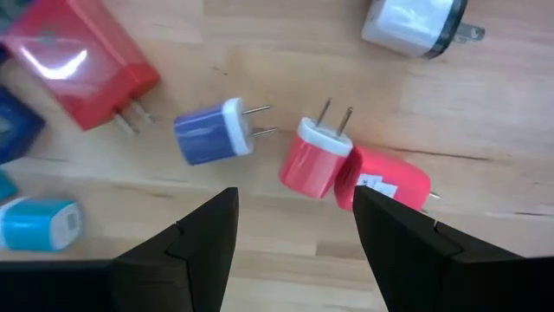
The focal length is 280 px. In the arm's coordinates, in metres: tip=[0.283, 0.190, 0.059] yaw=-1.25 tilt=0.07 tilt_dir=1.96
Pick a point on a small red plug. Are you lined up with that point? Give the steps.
Small red plug: at (315, 159)
Where the gripper would land: (301, 160)
Gap right in the image ~ 0.008 m
Gap up in the image ~ 0.001 m
Image right, in the arm's axes = (cos(yaw), sin(yaw)) = (cos(-1.25), sin(-1.25)) = (0.315, -0.949)
Image up, in the arm's axes = (-sin(yaw), cos(yaw)) = (0.949, 0.315)
Move = gap right * image right + gap up * image up = 0.008 * (0.315, -0.949) + 0.001 * (0.949, 0.315) = (0.003, -0.007) m
Goal = tip + move = (0.283, 0.190) + (0.003, -0.007) = (0.286, 0.183) m
Length of the move = sqrt(0.003**2 + (-0.007)**2) = 0.008 m
Lined up (within 0.02 m)? 0.008 < 0.02, so yes
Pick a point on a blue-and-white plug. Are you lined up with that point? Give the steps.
Blue-and-white plug: at (210, 131)
Where the gripper would land: (301, 160)
Gap right in the image ~ -0.046 m
Gap up in the image ~ 0.016 m
Image right, in the arm's axes = (cos(yaw), sin(yaw)) = (cos(-1.25), sin(-1.25)) = (0.315, -0.949)
Image up, in the arm's axes = (-sin(yaw), cos(yaw)) = (0.949, 0.315)
Move = gap right * image right + gap up * image up = -0.046 * (0.315, -0.949) + 0.016 * (0.949, 0.315) = (0.001, 0.049) m
Goal = tip + move = (0.283, 0.190) + (0.001, 0.049) = (0.284, 0.239) m
Length of the move = sqrt(0.001**2 + 0.049**2) = 0.049 m
Lined up (within 0.02 m)? 0.049 >= 0.02, so no
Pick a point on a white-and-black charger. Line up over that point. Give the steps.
White-and-black charger: at (407, 22)
Where the gripper would land: (301, 160)
Gap right in the image ~ 0.044 m
Gap up in the image ~ 0.066 m
Image right, in the arm's axes = (cos(yaw), sin(yaw)) = (cos(-1.25), sin(-1.25)) = (0.315, -0.949)
Image up, in the arm's axes = (-sin(yaw), cos(yaw)) = (0.949, 0.315)
Move = gap right * image right + gap up * image up = 0.044 * (0.315, -0.949) + 0.066 * (0.949, 0.315) = (0.076, -0.021) m
Goal = tip + move = (0.283, 0.190) + (0.076, -0.021) = (0.359, 0.169) m
Length of the move = sqrt(0.076**2 + (-0.021)**2) = 0.079 m
Lined up before moving (within 0.02 m)? 0.079 >= 0.02, so no
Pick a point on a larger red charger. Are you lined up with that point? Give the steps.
Larger red charger: at (73, 66)
Where the gripper would land: (301, 160)
Gap right in the image ~ -0.113 m
Gap up in the image ~ 0.047 m
Image right, in the arm's axes = (cos(yaw), sin(yaw)) = (cos(-1.25), sin(-1.25)) = (0.315, -0.949)
Image up, in the arm's axes = (-sin(yaw), cos(yaw)) = (0.949, 0.315)
Move = gap right * image right + gap up * image up = -0.113 * (0.315, -0.949) + 0.047 * (0.949, 0.315) = (0.009, 0.122) m
Goal = tip + move = (0.283, 0.190) + (0.009, 0.122) = (0.292, 0.312) m
Length of the move = sqrt(0.009**2 + 0.122**2) = 0.122 m
Lined up (within 0.02 m)? 0.122 >= 0.02, so no
